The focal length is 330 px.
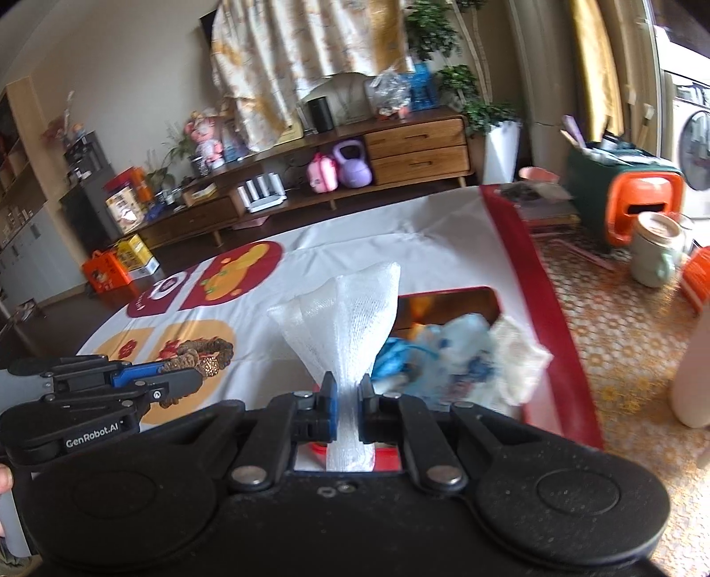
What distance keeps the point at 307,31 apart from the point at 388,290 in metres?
1.888

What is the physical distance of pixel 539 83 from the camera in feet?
3.830

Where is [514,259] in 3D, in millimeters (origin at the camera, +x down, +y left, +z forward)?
(-60, -231, 420)

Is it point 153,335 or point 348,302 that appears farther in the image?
point 153,335

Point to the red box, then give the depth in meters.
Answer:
[448,295], 0.357 meters

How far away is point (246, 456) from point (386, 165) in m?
1.742

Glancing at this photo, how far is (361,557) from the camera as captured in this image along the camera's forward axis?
0.038m

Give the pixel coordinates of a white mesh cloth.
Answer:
(346,320)

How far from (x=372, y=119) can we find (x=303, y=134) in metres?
0.430

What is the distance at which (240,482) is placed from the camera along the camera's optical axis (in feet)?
0.171

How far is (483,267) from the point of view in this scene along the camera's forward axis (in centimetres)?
45.4

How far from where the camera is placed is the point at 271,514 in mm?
46

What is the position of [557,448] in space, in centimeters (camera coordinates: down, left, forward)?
(3.2, -4.6, 5.7)

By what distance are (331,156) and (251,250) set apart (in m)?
1.216

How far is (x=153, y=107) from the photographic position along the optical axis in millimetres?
1736

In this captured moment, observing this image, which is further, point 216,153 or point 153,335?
point 216,153

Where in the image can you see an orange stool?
(644,204)

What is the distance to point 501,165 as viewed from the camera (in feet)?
5.030

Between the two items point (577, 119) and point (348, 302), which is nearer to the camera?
point (348, 302)

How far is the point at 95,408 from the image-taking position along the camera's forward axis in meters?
0.126

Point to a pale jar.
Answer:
(657, 249)
